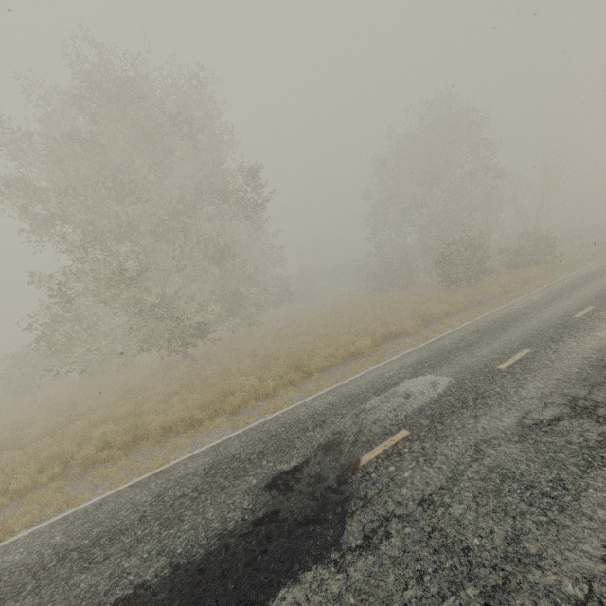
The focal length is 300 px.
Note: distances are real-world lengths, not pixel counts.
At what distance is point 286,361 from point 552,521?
34.2 feet

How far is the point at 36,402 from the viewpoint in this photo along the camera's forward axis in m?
17.2

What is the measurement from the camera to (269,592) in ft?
10.9

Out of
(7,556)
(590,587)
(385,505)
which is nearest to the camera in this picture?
(590,587)

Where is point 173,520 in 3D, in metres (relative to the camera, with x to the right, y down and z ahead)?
(-2.07, 3.49, 4.86)

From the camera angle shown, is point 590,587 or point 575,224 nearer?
point 590,587

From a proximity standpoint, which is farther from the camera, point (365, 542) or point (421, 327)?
point (421, 327)

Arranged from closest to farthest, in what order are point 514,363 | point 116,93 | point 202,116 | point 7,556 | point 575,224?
point 7,556 → point 514,363 → point 116,93 → point 202,116 → point 575,224

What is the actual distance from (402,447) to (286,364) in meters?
8.00

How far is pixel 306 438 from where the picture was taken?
6.42m

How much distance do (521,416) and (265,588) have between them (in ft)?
16.1

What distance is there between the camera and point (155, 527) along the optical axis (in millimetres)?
4785

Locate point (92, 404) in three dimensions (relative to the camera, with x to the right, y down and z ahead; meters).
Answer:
(-9.42, 4.55, 13.55)

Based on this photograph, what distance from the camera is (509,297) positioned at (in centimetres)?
1580

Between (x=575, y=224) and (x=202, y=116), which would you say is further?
(x=575, y=224)

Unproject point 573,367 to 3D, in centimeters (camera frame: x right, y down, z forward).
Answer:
(598, 144, 671)

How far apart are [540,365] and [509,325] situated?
424 centimetres

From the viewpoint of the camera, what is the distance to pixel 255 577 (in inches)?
139

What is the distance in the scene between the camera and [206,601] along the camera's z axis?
11.1 feet

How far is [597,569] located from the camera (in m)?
2.87

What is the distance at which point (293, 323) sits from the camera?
1016 inches

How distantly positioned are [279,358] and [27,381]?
20.1 meters
